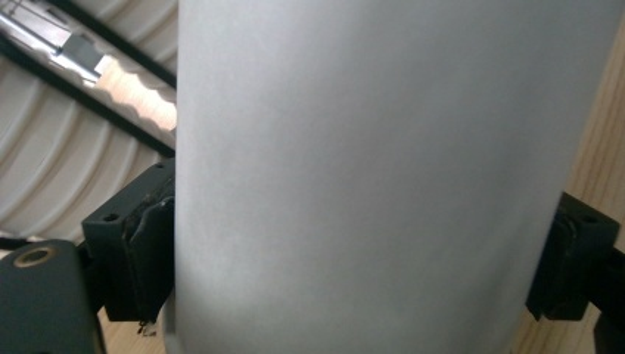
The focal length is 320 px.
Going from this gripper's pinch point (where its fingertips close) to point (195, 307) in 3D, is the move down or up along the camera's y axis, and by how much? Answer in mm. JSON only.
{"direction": "down", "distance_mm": 30}

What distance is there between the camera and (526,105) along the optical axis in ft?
0.149

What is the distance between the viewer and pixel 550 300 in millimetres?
65

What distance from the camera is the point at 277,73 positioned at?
0.045 meters

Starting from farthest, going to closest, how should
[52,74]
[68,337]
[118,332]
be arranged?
[118,332]
[52,74]
[68,337]

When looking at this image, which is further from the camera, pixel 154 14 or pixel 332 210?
pixel 154 14

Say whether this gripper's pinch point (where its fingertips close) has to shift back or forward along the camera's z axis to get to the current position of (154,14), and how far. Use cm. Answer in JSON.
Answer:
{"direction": "forward", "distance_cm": 3.7}

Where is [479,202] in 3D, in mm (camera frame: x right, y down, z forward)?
(26, 4, 49)

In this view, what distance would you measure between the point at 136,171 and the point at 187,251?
0.405 ft

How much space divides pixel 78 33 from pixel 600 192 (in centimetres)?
22.6

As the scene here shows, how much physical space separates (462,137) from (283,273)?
3.4cm

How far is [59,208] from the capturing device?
0.142m

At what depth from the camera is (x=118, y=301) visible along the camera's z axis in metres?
0.069

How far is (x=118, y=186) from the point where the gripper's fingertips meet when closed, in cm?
11.2

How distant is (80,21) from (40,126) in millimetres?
46

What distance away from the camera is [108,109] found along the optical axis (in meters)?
0.148

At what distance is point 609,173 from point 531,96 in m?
0.104

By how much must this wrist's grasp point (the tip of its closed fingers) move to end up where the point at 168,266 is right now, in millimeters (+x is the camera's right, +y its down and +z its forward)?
(-39, 26, -31)

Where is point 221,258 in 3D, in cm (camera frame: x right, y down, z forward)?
(-1.6, 1.4, 5.6)

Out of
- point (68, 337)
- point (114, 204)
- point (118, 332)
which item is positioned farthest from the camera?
point (118, 332)

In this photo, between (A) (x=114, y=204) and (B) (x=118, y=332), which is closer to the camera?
(A) (x=114, y=204)

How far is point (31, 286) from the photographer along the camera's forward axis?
5.5 centimetres

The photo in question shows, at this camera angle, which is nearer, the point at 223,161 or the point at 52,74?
the point at 223,161

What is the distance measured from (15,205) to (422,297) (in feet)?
0.531

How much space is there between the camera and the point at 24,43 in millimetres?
133

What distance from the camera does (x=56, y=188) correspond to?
0.453ft

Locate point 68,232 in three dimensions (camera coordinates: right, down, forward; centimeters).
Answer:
(-11.7, 2.6, 15.2)
